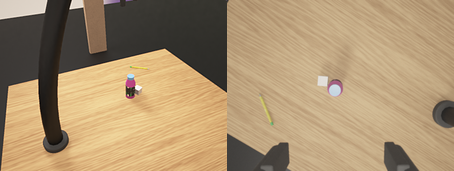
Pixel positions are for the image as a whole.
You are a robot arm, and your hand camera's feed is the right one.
[request] What distance is the pen at (266, 110) from the camera at?
[reply] Approximately 52.9 centimeters.
[request] I want the one farther from the camera, the block at (322, 81) or the bottle at (335, 87).
[reply] That would be the block.
[request] What's the distance from my viewpoint to the spot at pixel (261, 139)?
[reply] The camera is 54.7 centimeters from the spot at pixel (261, 139).
[request] Is the spot at pixel (377, 42) in excess of 87 centimeters from the lens?
[reply] No
[request] what is distance of the spot at pixel (432, 169) to the camera
[reply] About 56.4 centimeters.
[request] Give the depth of the spot at pixel (415, 68) relative to the camera.
[reply] It's 52.7 centimeters away.
[request] How far off is the spot at pixel (411, 71) from whoever took this picture?
[reply] Depth: 52.8 centimeters.
[request] If I'm looking through this camera, how far away is the spot at pixel (266, 12)?
[reply] Its depth is about 50.6 centimeters.
